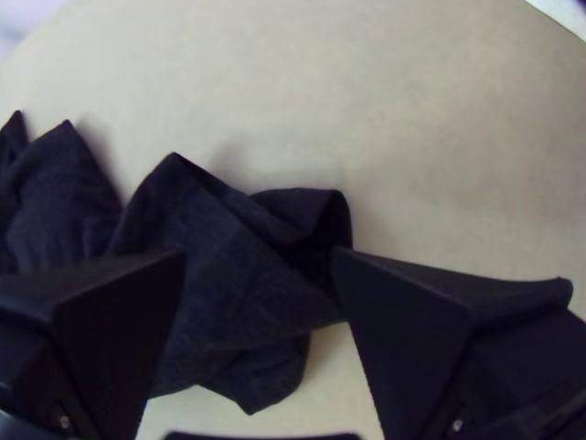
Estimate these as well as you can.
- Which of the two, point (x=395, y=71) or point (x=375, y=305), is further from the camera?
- point (x=395, y=71)
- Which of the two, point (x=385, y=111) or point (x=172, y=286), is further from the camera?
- point (x=385, y=111)
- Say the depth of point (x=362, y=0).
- 6.7 inches
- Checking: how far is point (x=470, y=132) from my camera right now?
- 5.9 inches
